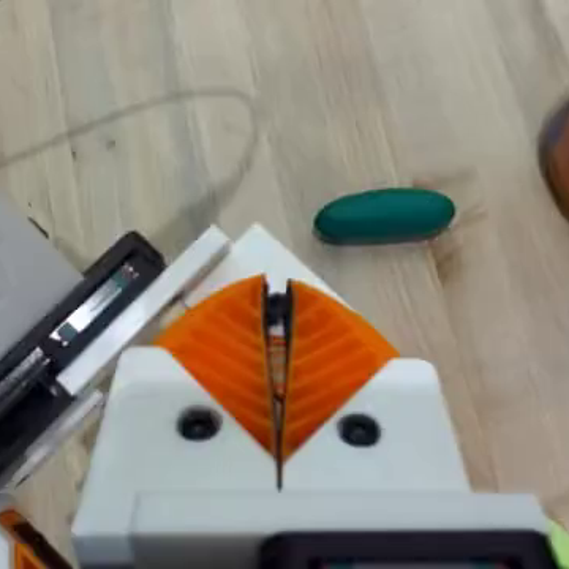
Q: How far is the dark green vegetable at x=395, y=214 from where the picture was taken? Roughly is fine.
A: 0.37m
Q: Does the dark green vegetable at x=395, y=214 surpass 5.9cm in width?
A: nope
